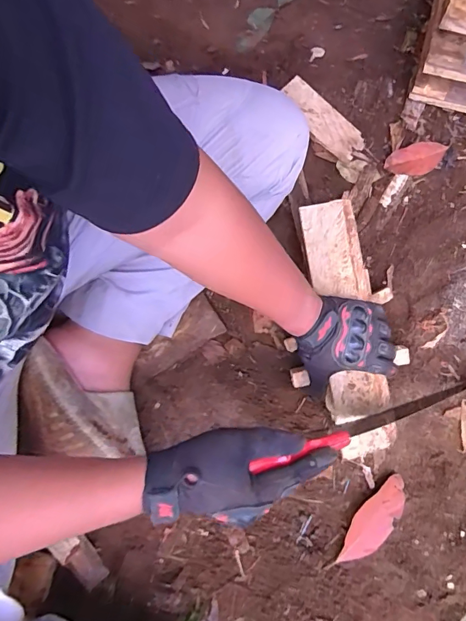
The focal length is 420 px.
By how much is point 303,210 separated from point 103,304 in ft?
0.992

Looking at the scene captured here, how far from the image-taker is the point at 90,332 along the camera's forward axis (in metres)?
0.625

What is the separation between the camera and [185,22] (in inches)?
28.14

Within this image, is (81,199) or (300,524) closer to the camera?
(81,199)

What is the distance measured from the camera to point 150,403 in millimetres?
700

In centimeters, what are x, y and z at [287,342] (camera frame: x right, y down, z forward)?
(9.5, 4.6, 65.8)

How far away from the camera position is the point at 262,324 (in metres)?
0.684

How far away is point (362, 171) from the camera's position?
0.692m

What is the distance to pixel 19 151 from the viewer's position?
10.56 inches

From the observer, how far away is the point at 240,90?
1.834ft

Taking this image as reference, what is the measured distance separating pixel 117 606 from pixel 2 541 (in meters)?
0.356

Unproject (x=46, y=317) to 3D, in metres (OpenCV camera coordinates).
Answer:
(-0.158, 0.002, 0.427)

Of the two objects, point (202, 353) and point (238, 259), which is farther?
point (202, 353)

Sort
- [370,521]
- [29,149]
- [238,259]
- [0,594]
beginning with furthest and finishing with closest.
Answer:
[370,521], [0,594], [238,259], [29,149]

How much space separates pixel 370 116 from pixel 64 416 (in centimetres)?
67.2

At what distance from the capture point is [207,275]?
403 millimetres

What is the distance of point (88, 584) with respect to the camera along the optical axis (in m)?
0.653

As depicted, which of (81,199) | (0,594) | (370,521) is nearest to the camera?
(81,199)

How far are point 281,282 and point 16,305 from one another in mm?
226

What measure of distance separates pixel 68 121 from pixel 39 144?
2.3 centimetres

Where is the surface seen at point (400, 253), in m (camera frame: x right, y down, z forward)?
(0.297, -0.101, 0.676)

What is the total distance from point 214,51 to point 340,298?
502 mm

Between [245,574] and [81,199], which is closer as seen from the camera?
[81,199]
